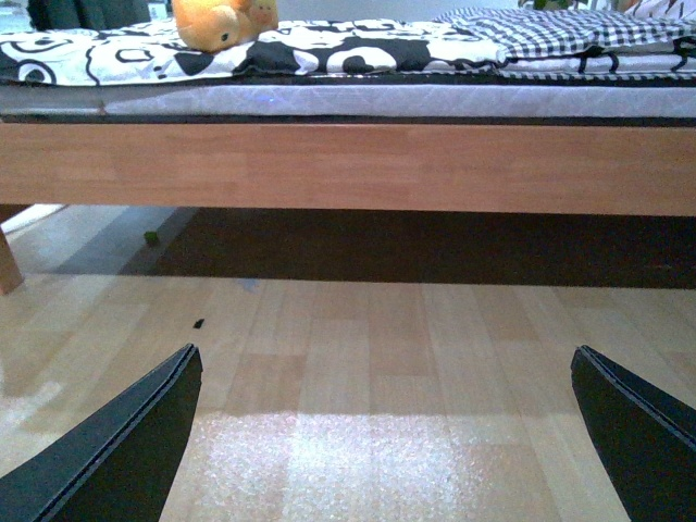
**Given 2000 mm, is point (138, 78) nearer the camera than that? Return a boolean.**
true

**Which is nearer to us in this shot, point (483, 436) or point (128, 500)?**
point (128, 500)

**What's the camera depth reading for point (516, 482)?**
629 mm

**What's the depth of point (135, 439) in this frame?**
75 mm

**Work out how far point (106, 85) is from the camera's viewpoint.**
827 mm

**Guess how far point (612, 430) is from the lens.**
87 mm

